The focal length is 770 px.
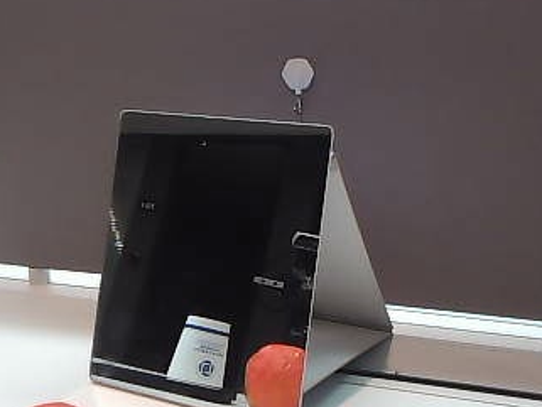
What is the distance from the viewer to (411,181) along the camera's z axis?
0.739 metres

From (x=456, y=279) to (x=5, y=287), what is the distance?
0.505 m

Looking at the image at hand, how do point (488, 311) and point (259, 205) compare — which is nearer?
point (259, 205)

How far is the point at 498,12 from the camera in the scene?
0.680 m

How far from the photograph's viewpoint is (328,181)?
0.571m

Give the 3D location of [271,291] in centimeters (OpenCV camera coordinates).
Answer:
(0.0, 6.7, 58.7)

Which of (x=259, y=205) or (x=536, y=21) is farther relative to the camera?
(x=536, y=21)

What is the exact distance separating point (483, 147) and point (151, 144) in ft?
1.005

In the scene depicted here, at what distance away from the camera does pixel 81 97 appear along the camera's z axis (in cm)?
82.1

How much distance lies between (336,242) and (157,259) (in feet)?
0.485

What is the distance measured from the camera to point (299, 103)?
753 millimetres

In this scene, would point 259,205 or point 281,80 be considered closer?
point 259,205

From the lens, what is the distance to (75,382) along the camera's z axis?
0.653 meters

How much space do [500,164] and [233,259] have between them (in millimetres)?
278

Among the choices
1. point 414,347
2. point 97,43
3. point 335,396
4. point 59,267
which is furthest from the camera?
point 59,267

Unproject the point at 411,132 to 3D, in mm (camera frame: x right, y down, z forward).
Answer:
(134, -68, 728)

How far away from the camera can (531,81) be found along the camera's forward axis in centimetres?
68.5

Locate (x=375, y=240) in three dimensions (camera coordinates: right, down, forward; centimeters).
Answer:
(10.5, 3.7, 76.4)

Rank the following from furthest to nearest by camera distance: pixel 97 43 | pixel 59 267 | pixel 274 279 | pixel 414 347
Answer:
pixel 59 267 > pixel 97 43 > pixel 414 347 > pixel 274 279

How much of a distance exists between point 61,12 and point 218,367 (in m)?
0.420

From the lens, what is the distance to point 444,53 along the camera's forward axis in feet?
2.304

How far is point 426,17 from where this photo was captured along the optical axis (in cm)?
69.9

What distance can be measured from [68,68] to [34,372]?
1.055 ft
